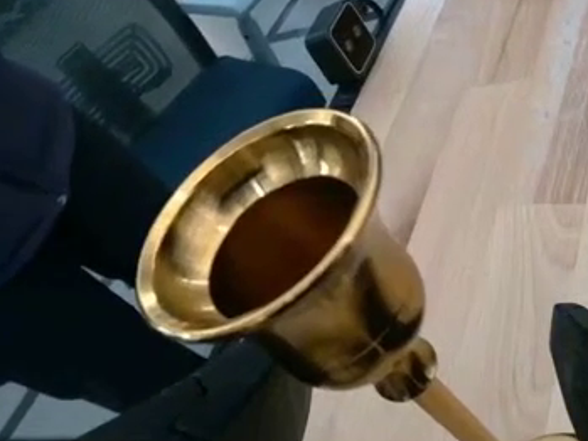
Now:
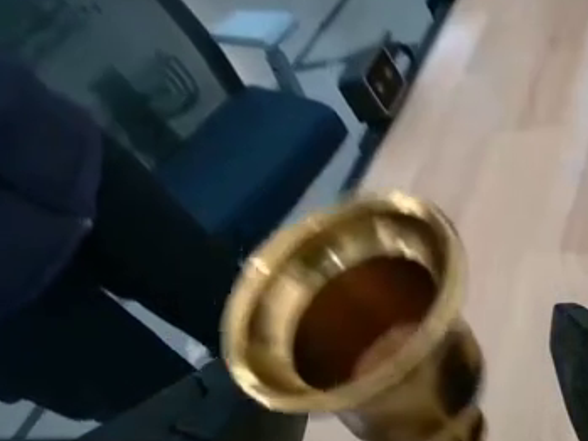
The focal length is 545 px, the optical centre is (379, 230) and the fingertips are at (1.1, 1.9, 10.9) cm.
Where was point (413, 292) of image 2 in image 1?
[333, 214]
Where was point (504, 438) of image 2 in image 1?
[477, 392]
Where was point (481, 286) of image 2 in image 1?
[455, 243]
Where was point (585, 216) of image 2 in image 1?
[559, 166]
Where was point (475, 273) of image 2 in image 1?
[449, 230]
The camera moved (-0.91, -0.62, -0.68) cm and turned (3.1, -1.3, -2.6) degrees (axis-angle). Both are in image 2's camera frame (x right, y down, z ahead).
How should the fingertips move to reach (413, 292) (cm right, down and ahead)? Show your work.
In image 1: (333, 214)
Lens distortion: small
Without the rotation = (333, 214) rotated by (-3.1, 1.3, 2.6) degrees = (346, 242)
Parallax in x = 346 - 413 = -67 px
Pixels from centre = 346 - 379 = -33 px
Depth = (focal length × move right - pixels from centre × move ahead) / parallax = (545 × (-0.91) - (-33) × (-0.68)) / (-67) = (-495.95 - 22.44) / (-67) = -518.39 / (-67) = 7.7 cm
Right of the camera = (x - centre x) × depth / focal length = (413 - 379) × 7.7 / 545 = 0.5 cm
Down from the camera = (y - centre y) × depth / focal length = (292 - 230) × 7.7 / 545 = 0.9 cm
Offset = (right, down, depth) - fingertips = (0.5, 0.9, 7.7) - (1.1, 1.9, 10.9) = (-0.6, -1.0, -3.2) cm
If I closed now, would that point be between the fingertips? no
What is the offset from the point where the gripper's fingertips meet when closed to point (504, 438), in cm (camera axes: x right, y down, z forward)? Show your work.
In image 1: (477, 392)
Lens distortion: small, but the parallax is too slight for a reliable depth
Depth by eye ≈ 24.4 cm
Right of the camera = (x - centre x) × depth / focal length = (504 - 379) × 24.4 / 545 = 5.6 cm
Down from the camera = (y - centre y) × depth / focal length = (438 - 230) × 24.4 / 545 = 9.3 cm
Offset = (right, down, depth) - fingertips = (5.6, 9.3, 24.4) - (1.1, 1.9, 10.9) = (4.5, 7.4, 13.5) cm
If I closed now, would that point be between the fingertips? no
